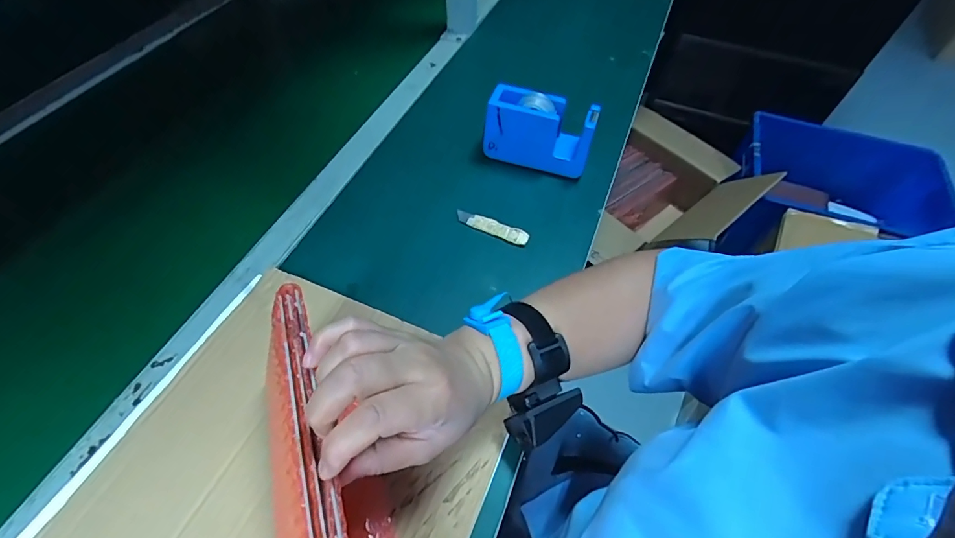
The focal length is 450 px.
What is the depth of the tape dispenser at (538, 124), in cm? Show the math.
Edge pixels: (485, 119), (591, 144)
True size parallel to the image plane ~ 13.3 cm
Apparent size = sqrt((591 - 485)**2 + (144 - 119)**2) = 109 px
Depth = focal length * true size / apparent size = 450 * 13.3 / 109 = 54.9 cm
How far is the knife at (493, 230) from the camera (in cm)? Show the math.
Edge pixels: (456, 214), (528, 240)
True size parallel to the image plane ~ 8.8 cm
Apparent size = sqrt((528 - 456)**2 + (240 - 214)**2) = 77 px
Depth = focal length * true size / apparent size = 450 * 8.8 / 77 = 51.4 cm
